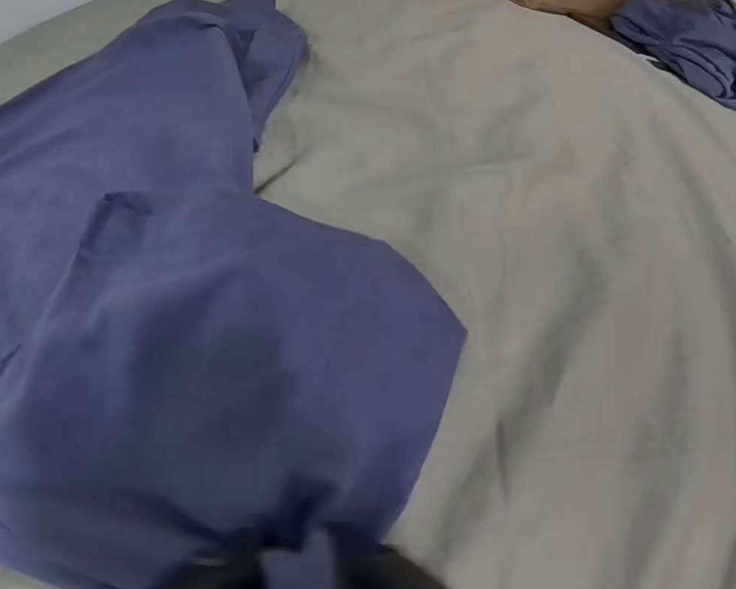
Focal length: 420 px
Query: What is the direct line distance between point column 588, row 381 and point column 652, row 184 (centimetres)? Just the number.
Result: 16.0
Query: Work out how far point column 20, row 206 is from the camera's viewpoint. Give it in centimetres. Just the number.
Result: 21.0
Query: How far does the camera sit from point column 588, row 381 (centimetres)? Just the number.
Result: 15.1
Query: Please report the distance between the lens and point column 383, row 52. Give it in centimetres. Just the number.
Result: 31.9
Query: Which is nearer to the camera, would you say: point column 163, row 519 or point column 10, row 36?
Result: point column 163, row 519
Query: What's the camera's distance to point column 652, row 184 (centimetres)? Just the number.
Result: 22.9
